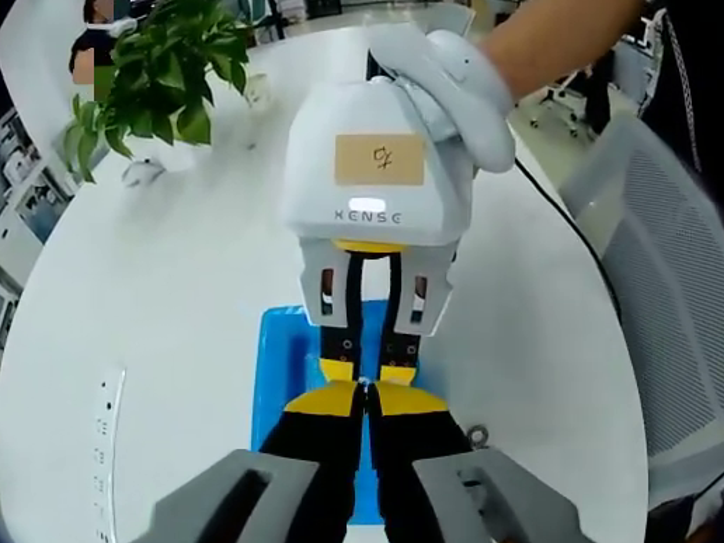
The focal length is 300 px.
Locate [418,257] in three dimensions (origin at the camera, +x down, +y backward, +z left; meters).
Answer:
(-0.007, -0.151, -0.029)

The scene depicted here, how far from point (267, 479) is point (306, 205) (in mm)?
76

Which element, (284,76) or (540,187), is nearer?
(540,187)

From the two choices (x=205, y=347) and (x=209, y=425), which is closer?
(x=209, y=425)

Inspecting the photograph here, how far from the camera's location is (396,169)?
0.082m

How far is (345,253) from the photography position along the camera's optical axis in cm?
15.5

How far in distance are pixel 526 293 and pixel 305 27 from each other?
5317mm

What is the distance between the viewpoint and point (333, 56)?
79.3 cm

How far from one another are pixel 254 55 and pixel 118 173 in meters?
0.861

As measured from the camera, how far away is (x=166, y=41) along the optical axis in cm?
25.9

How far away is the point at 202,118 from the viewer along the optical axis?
0.368 meters

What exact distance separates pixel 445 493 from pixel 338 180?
0.280ft

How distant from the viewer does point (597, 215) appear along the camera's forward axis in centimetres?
30.8

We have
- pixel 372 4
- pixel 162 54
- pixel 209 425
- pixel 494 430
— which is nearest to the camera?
pixel 494 430

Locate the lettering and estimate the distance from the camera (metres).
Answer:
(361, 216), 0.086 metres

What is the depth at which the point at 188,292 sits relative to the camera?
0.322 metres

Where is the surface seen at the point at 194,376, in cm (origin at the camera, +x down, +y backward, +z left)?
(11.3, -26.0, 17.3)

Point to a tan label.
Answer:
[380, 159]

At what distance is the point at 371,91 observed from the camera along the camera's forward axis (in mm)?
83
